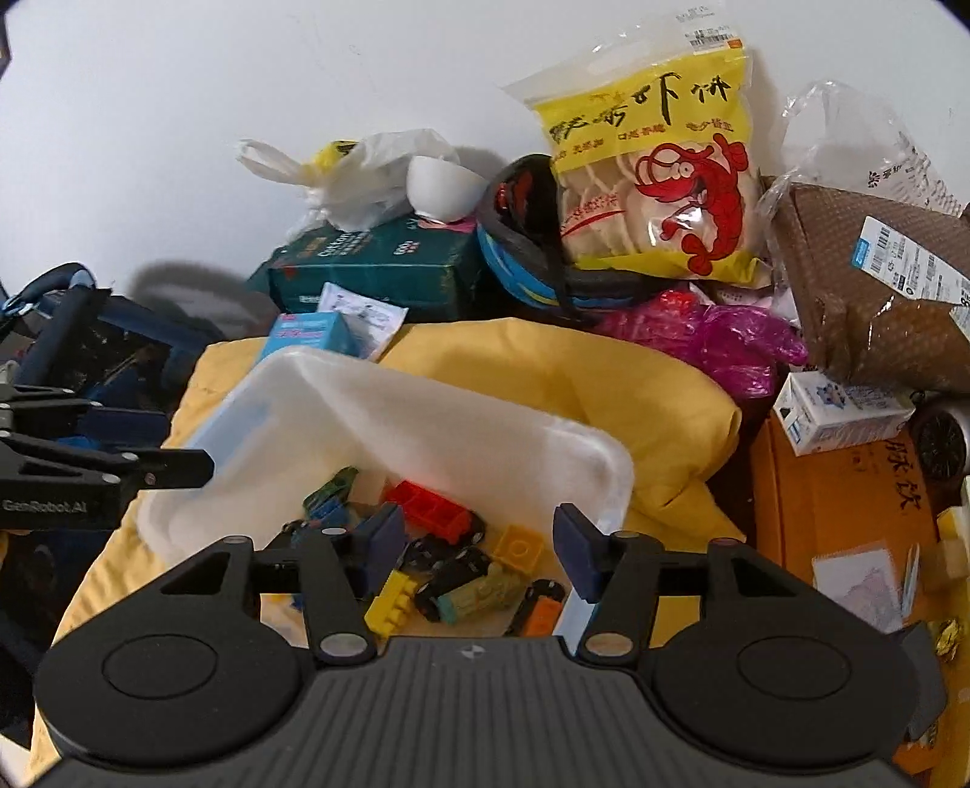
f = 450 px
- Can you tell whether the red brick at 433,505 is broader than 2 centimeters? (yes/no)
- yes
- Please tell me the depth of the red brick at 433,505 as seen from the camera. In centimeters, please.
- 34.5 centimeters
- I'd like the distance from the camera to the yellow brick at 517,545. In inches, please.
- 12.7 inches
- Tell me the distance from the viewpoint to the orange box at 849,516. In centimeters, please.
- 22.0 centimeters
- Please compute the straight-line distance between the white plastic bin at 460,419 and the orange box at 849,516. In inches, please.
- 10.7 inches
